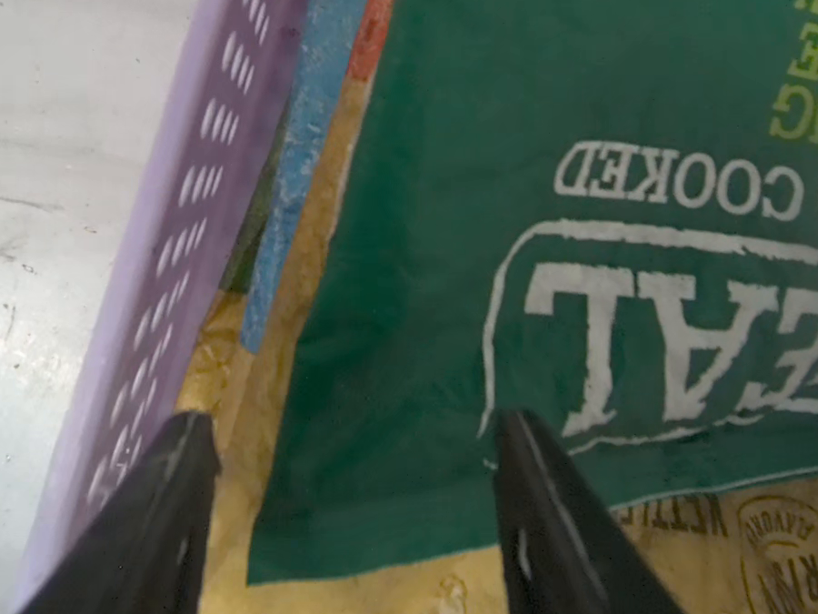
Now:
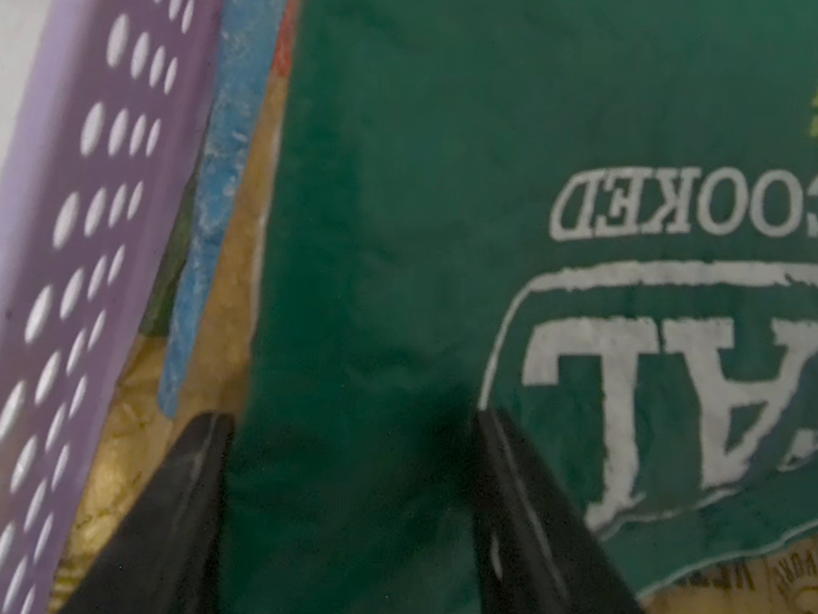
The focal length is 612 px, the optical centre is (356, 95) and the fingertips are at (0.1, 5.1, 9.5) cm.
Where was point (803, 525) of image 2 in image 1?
[757, 477]
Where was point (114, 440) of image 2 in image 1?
[196, 375]
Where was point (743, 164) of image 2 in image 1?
[713, 151]
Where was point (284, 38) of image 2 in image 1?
[364, 42]
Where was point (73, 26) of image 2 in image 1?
[208, 34]
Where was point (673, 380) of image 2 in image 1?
[644, 321]
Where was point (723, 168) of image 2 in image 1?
[697, 153]
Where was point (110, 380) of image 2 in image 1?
[192, 327]
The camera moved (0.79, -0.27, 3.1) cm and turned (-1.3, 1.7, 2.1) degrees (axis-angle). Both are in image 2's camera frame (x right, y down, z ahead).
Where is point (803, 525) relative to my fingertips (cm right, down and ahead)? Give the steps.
Match in image 1: (757, 477)
Lens distortion: small
With the camera's turn undone = (757, 477) rotated by (1.3, -1.7, -2.1) degrees = (739, 437)
Parallax in y = 437 - 525 = -88 px
Pixels from centre = 437 - 95 = 342 px
Depth = (focal length · move down - pixels from centre · move ahead) / parallax = (612 · (-0.27) - 342 · 3.1) / (-88) = (-165.24 - 1060.2) / (-88) = -1225.44 / (-88) = 13.9 cm
Right of the camera ≈ 10.2 cm
Down from the camera ≈ 9.1 cm
Offset = (right, down, depth) - fingertips = (10.2, 9.1, 13.9) - (0.1, 5.1, 9.5) = (10.1, 4.0, 4.4) cm
If I closed now, would that point be between the fingertips? no
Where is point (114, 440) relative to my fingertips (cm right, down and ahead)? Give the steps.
Match in image 1: (196, 375)
Lens distortion: small
With the camera's turn undone = (196, 375) rotated by (1.3, -1.7, -2.1) degrees = (188, 366)
Parallax in x = 188 - 114 = 74 px
Pixels from centre = 188 - 356 = -168 px
Depth = (focal length · move right - pixels from centre · move ahead) / parallax = (612 · 0.79 - (-168) · 3.1) / 74 = (483.48 - (-520.8)) / 74 = 1004.28 / 74 = 13.6 cm
Right of the camera ≈ -5.4 cm
Down from the camera ≈ 7.2 cm
Offset = (right, down, depth) - fingertips = (-5.4, 7.2, 13.6) - (0.1, 5.1, 9.5) = (-5.5, 2.1, 4.1) cm
If I closed now, would that point be between the fingertips? no
